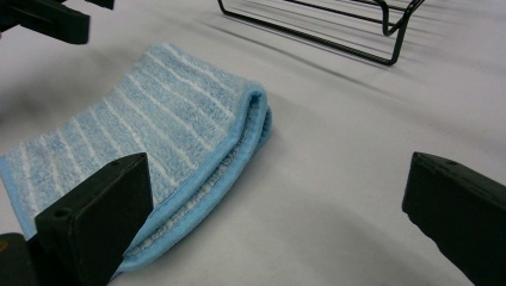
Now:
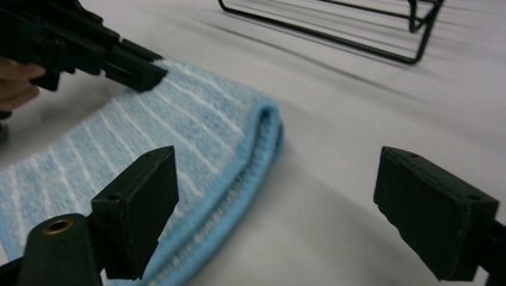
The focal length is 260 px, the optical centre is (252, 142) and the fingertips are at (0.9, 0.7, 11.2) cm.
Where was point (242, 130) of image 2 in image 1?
[234, 114]
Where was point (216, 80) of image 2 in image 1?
[213, 71]
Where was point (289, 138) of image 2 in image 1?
[276, 126]
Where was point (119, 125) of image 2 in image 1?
[122, 110]
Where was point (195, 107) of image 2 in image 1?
[193, 94]
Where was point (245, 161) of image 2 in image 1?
[235, 140]
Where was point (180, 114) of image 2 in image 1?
[179, 100]
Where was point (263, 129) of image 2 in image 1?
[252, 112]
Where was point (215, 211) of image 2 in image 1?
[206, 183]
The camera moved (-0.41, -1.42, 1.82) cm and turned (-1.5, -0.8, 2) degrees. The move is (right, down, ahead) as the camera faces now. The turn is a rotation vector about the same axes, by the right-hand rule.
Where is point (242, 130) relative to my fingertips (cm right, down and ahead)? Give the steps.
Same point in image 1: (234, 114)
Lens distortion: small
Without the rotation = (234, 114) rotated by (1.5, 0.8, -2) degrees = (237, 108)
Shift in y = 108 - 130 = -22 px
Pixels from centre = 108 - 142 = -34 px
Depth = (focal length × move down - pixels from centre × move ahead) / shift = (260 × (-1.42) - (-34) × 1.82) / (-22) = (-369.2 - (-61.88)) / (-22) = -307.32 / (-22) = 14.0 cm
Right of the camera = (x - centre x) × depth / focal length = (242 - 252) × 14.0 / 260 = -0.5 cm
Down from the camera = (y - centre y) × depth / focal length = (130 - 142) × 14.0 / 260 = -0.6 cm
From the fingertips = (right, down, depth) - fingertips = (-0.5, -0.6, 14.0) - (0.9, 0.7, 11.2) = (-1.4, -1.3, 2.8) cm
Between the fingers? no
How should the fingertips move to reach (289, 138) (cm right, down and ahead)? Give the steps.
Same point in image 1: (276, 126)
Lens distortion: small
Without the rotation = (276, 126) rotated by (1.5, 0.8, -2) degrees = (279, 118)
Shift in y = 118 - 138 = -20 px
Pixels from centre = 118 - 142 = -24 px
Depth = (focal length × move down - pixels from centre × move ahead) / shift = (260 × (-1.42) - (-24) × 1.82) / (-20) = (-369.2 - (-43.68)) / (-20) = -325.52 / (-20) = 16.3 cm
Right of the camera = (x - centre x) × depth / focal length = (289 - 252) × 16.3 / 260 = 2.3 cm
Down from the camera = (y - centre y) × depth / focal length = (138 - 142) × 16.3 / 260 = -0.3 cm
From the fingertips = (right, down, depth) - fingertips = (2.3, -0.3, 16.3) - (0.9, 0.7, 11.2) = (1.4, -1.0, 5.1) cm
Between the fingers? no
